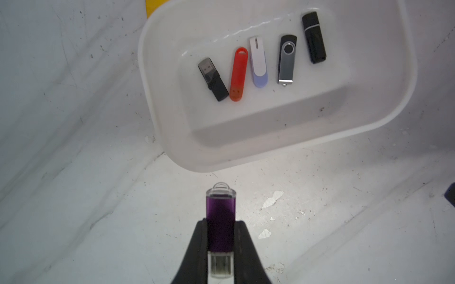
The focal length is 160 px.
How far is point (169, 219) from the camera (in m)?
0.235
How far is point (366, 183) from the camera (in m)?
0.207
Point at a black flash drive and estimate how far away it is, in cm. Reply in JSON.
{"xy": [211, 74], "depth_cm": 21.2}
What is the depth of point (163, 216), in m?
0.236
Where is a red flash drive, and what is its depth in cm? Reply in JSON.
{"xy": [240, 58], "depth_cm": 20.8}
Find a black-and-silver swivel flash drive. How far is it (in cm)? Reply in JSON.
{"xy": [288, 43], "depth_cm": 19.9}
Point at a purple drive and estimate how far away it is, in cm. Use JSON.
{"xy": [220, 197], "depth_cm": 9.3}
